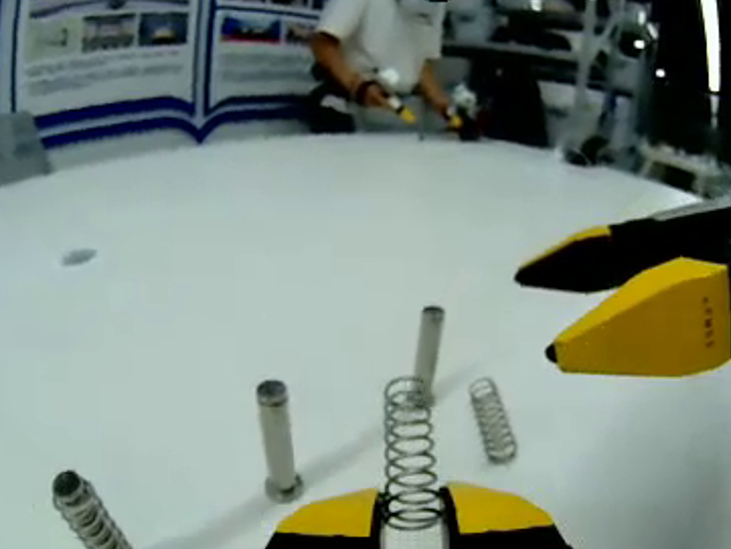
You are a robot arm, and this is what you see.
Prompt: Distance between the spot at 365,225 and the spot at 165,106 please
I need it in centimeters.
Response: 190.3 cm.

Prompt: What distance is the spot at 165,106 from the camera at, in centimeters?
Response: 189.2 cm.

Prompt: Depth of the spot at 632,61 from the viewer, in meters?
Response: 2.650 m.

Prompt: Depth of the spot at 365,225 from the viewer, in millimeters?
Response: 500 mm.

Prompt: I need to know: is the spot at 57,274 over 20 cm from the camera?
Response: Yes.

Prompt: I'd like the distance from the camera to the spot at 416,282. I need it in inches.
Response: 14.5 in.

